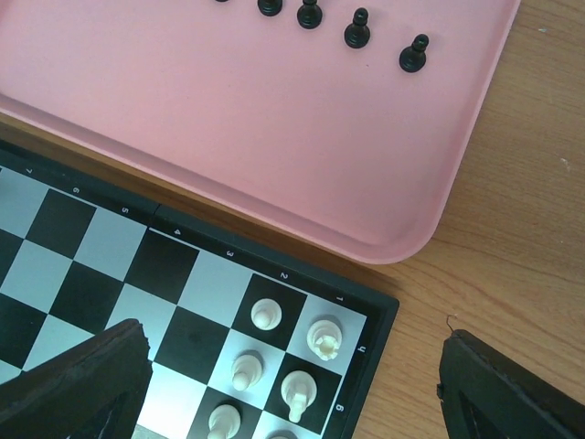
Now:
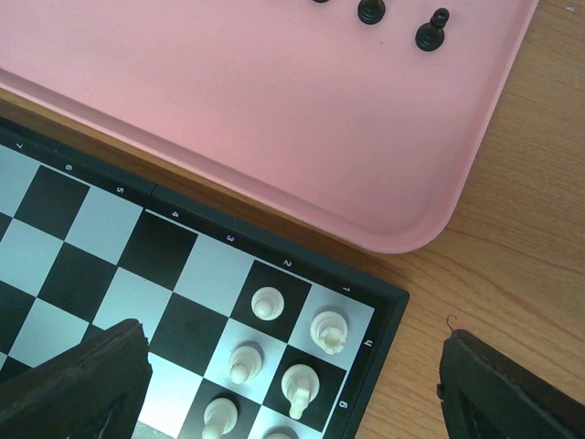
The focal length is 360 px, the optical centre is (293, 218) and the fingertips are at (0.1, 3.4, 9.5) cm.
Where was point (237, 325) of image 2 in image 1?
[238, 335]
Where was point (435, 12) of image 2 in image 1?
[416, 38]
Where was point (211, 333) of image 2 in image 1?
[214, 343]
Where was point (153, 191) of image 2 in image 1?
[156, 210]
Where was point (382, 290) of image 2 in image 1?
[373, 298]
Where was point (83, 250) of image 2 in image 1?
[91, 268]
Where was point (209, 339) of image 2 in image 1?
[212, 349]
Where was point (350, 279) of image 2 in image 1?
[343, 289]
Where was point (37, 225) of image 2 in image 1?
[47, 245]
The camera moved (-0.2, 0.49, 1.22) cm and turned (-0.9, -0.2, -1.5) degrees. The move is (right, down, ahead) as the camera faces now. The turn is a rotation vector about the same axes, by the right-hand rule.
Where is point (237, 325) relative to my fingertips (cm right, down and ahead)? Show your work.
Same point in image 1: (238, 335)
Lens distortion: small
Without the rotation = (238, 335) rotated by (0.9, 0.2, 1.5) degrees = (237, 327)
Shift in y = 327 − 325 = 2 px, too small to triangulate
Depth ≈ 17.7 cm
Right of the camera = (x − centre x) × depth ÷ focal length = (237 − 293) × 17.7 ÷ 360 = -2.8 cm
Down from the camera = (y − centre y) × depth ÷ focal length = (325 − 218) × 17.7 ÷ 360 = 5.3 cm
From the fingertips = (right, down, depth) − fingertips = (-2.8, 5.3, 17.7) − (0.1, 3.4, 9.5) = (-2.9, 1.9, 8.2) cm
Between the fingers? no
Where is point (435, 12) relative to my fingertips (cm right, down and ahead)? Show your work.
Same point in image 1: (416, 38)
Lens distortion: small
Without the rotation = (416, 38) rotated by (0.9, 0.2, 1.5) degrees = (423, 34)
Shift in y = 34 − 12 = 22 px
Pixels from centre = 34 − 218 = -184 px
Depth = (focal length × move down − pixels from centre × move ahead) ÷ shift = (360 × 0.49 − (-184) × 1.22) ÷ 22 = (176.4 − (-224.48)) ÷ 22 = 400.88 ÷ 22 = 18.2 cm
Right of the camera ≈ 7.3 cm
Down from the camera ≈ -10.6 cm
From the fingertips = (right, down, depth) − fingertips = (7.3, -10.6, 18.2) − (0.1, 3.4, 9.5) = (7.2, -14.0, 8.7) cm
Between the fingers? no
